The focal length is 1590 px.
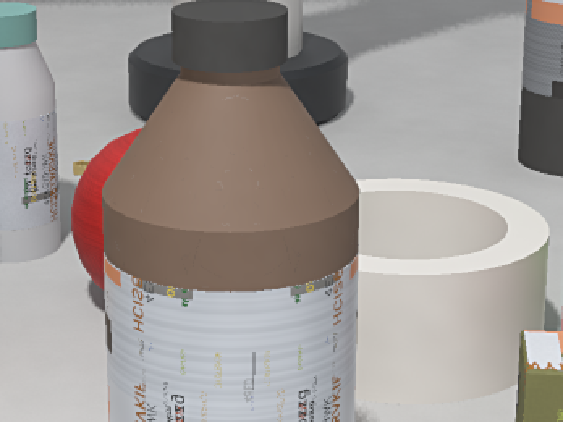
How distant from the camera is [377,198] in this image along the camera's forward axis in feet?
2.05

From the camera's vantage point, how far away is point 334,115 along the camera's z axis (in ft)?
2.91

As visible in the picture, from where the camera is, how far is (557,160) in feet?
2.62

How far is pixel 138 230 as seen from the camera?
400 mm

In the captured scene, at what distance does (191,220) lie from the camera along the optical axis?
39.3cm

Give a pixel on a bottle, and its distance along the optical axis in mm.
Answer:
(7,138), 661 mm

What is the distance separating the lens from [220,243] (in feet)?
1.29
